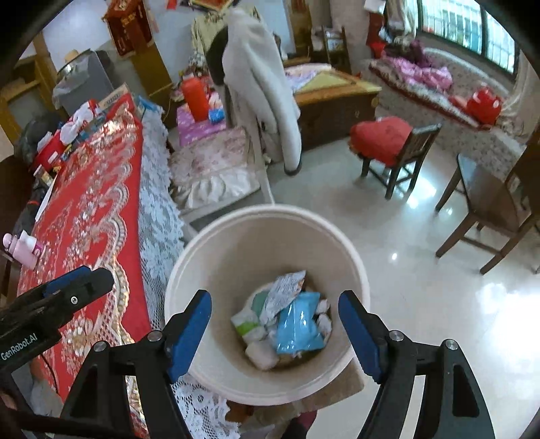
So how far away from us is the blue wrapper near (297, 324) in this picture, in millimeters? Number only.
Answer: 363
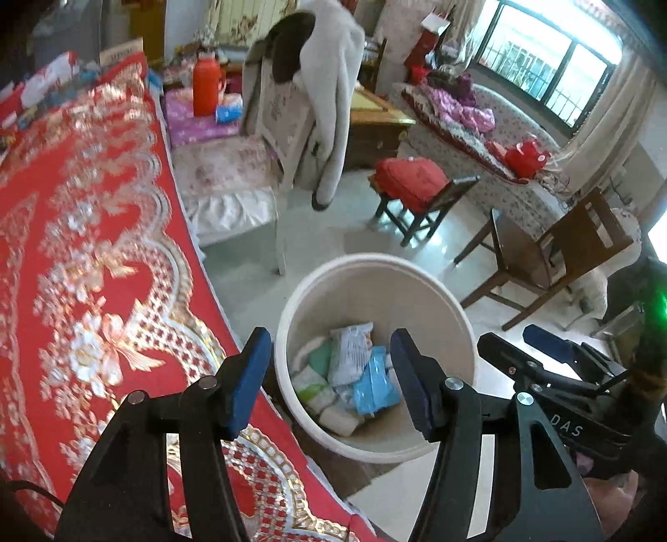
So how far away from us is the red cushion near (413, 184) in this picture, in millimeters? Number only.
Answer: 1115
